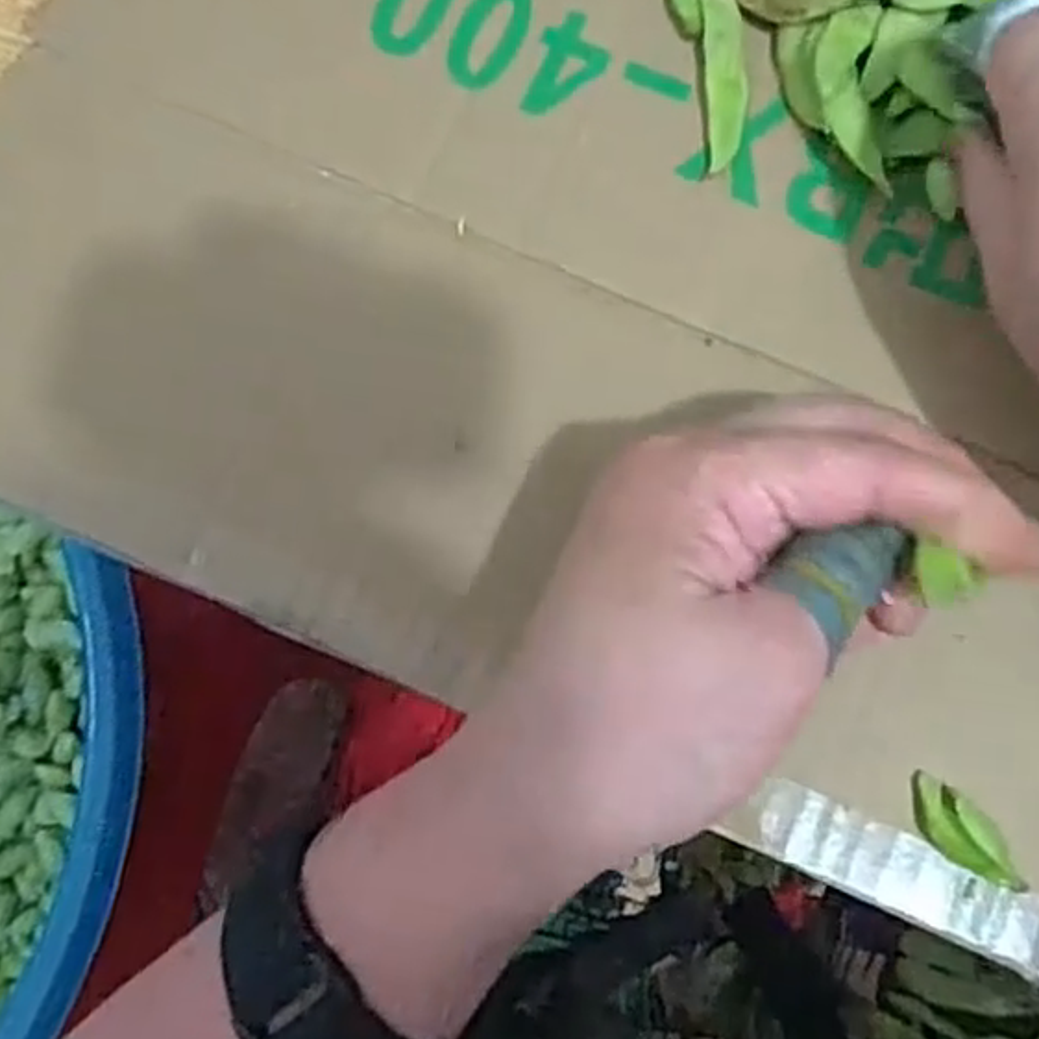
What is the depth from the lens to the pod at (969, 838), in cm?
26.7
